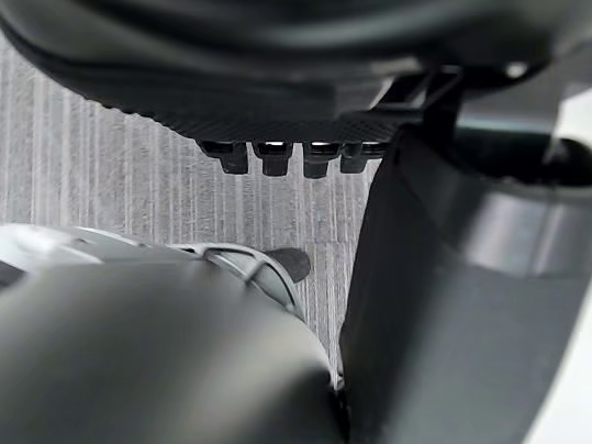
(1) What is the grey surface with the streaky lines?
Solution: The floor
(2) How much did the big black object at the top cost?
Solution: Can't tell from a photo
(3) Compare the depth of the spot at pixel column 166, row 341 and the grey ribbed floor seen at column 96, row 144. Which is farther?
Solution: grey ribbed floor seen at column 96, row 144
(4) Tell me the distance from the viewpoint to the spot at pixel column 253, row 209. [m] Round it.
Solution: 0.61
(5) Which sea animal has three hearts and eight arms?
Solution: An octopus
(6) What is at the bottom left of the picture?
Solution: It is a smooth, rounded grey object, blurry because it's close to the camera.
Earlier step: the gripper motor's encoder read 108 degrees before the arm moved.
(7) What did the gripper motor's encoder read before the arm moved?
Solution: It read 108 degrees.
